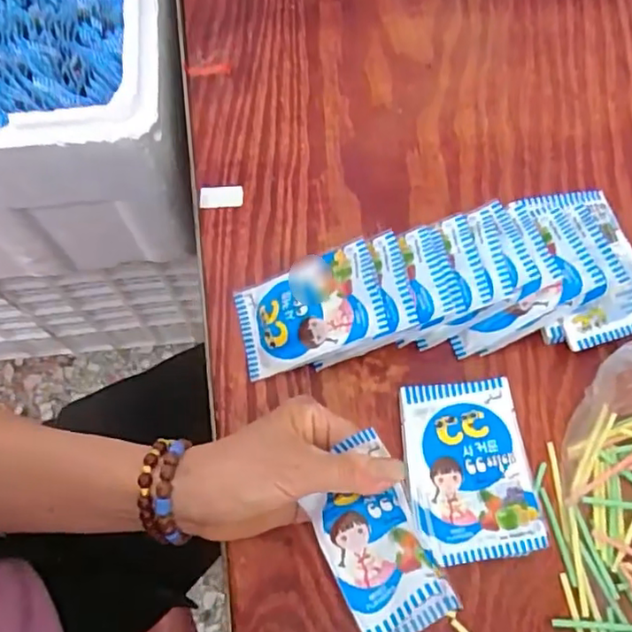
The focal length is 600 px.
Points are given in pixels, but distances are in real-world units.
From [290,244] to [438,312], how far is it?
0.124 m

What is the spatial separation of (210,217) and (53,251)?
0.237m

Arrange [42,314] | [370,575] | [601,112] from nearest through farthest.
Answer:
1. [370,575]
2. [601,112]
3. [42,314]

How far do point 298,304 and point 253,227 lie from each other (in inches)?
3.26

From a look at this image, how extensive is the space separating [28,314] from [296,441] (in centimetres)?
67.5

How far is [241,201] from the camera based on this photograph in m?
0.455

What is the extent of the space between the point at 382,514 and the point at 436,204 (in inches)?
9.63

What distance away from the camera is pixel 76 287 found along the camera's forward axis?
0.806 m

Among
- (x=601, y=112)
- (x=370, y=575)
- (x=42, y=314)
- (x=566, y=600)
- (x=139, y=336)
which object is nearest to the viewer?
(x=370, y=575)

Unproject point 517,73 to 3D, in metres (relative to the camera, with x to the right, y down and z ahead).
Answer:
(0.165, -0.199, 0.490)

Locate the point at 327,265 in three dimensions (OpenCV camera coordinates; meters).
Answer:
(0.008, -0.034, 0.402)

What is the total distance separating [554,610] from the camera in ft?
1.183

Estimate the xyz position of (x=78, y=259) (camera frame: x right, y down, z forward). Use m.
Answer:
(-0.247, -0.059, 0.621)

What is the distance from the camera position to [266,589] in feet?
1.192

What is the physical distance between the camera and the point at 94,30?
619 mm

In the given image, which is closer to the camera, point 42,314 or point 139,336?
point 42,314

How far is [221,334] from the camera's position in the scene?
0.417 metres

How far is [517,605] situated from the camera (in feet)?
1.196

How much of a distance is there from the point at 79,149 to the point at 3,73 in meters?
0.238

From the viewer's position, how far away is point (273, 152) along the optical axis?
467 millimetres

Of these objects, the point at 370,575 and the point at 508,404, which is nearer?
the point at 370,575

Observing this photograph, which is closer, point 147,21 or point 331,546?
point 331,546

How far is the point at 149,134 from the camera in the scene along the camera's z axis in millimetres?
451
